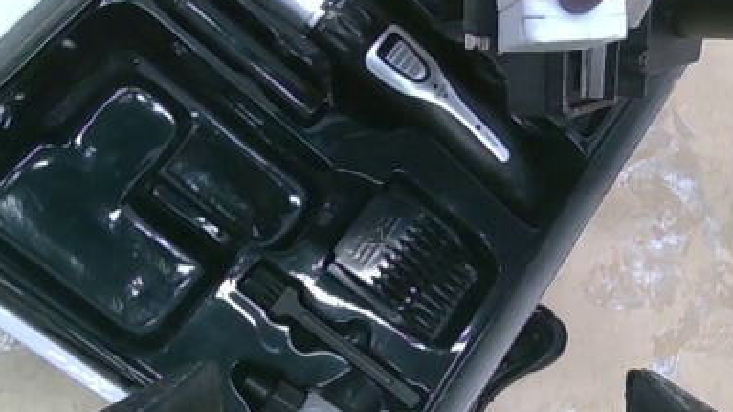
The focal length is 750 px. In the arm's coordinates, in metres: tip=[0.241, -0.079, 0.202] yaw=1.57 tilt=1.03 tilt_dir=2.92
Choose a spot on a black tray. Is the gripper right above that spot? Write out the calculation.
Black tray: at (69, 202)
Spot straight below the gripper: (301, 374)
Error right in the picture: about -0.086 m
Error up in the picture: about 0.065 m
Picture right, in the arm's axes = (cos(yaw), sin(yaw)) = (cos(1.57), sin(1.57)) = (0.001, 1.000)
Picture up, in the arm's axes = (-sin(yaw), cos(yaw)) = (-1.000, 0.001)
Move = error right * picture right + error up * picture up = -0.086 * (0.001, 1.000) + 0.065 * (-1.000, 0.001) = (-0.065, -0.086) m
New position = tip + move = (0.241, -0.079) + (-0.065, -0.086) = (0.176, -0.165) m
Distance to move = sqrt((-0.065)^2 + (-0.086)^2) = 0.108 m
Lined up (within 0.02 m)? 0.108 >= 0.02, so no
